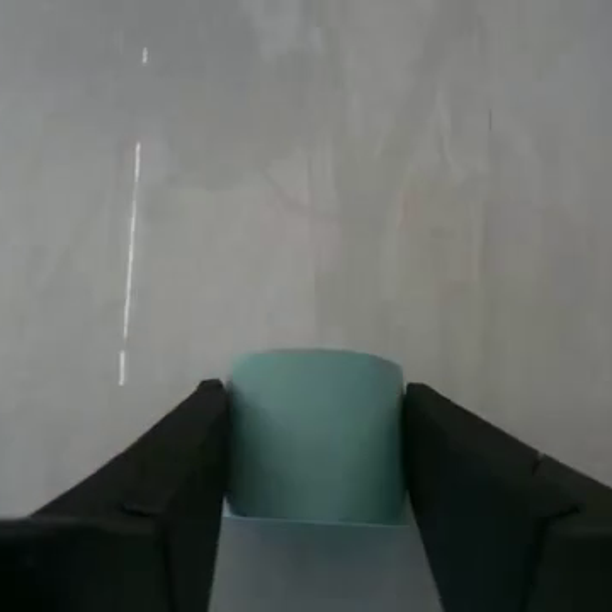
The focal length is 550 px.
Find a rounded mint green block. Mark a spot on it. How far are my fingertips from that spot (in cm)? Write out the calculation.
Where the fingertips would meet: pixel (316, 407), depth ≈ 11.0 cm
Rounded mint green block: pixel (315, 398), depth ≈ 9.3 cm
Ahead = object depth - fingertip depth = 9.3 - 11.0 = -1.7 cm
Right of the fingertips ≈ -0.2 cm
Down from the fingertips ≈ -0.4 cm
Distance = sqrt(ahead^2 + right^2 + down^2) = sqrt((-1.7)^2 + (-0.2)^2 + (-0.4)^2) = 1.8 cm
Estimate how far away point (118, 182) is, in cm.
11.9
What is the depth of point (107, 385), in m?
0.106
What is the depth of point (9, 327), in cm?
10.9
